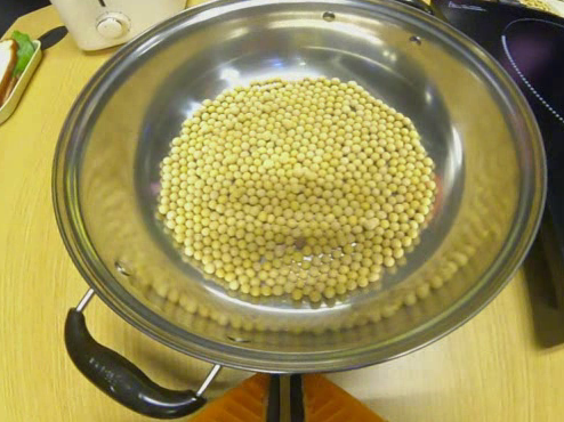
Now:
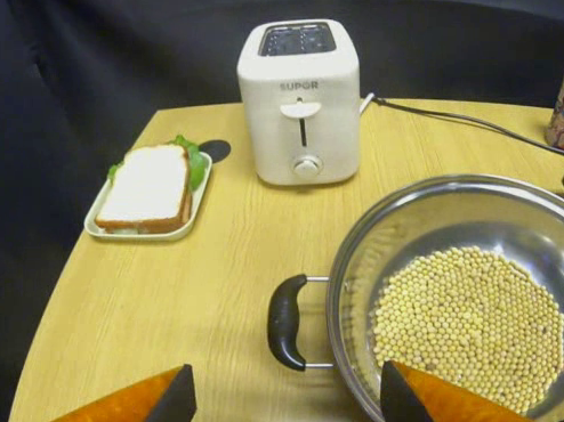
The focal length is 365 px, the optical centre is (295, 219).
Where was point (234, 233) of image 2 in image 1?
[48, 106]
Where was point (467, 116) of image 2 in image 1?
out of view
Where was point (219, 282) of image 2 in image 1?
[27, 154]
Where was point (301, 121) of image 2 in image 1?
out of view
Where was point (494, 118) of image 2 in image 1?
out of view
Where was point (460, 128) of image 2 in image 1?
out of view
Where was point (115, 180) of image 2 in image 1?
out of view
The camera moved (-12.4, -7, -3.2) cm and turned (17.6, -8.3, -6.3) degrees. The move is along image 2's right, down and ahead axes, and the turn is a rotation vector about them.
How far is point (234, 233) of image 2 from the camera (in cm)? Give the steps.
Same point in image 1: (48, 106)
Lens distortion: too large to triangulate
Depth by eye ≈ 37.7 cm
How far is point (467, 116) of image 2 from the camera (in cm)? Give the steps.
Same point in image 1: out of view, so can't triangulate
Depth by eye ≈ 51.2 cm
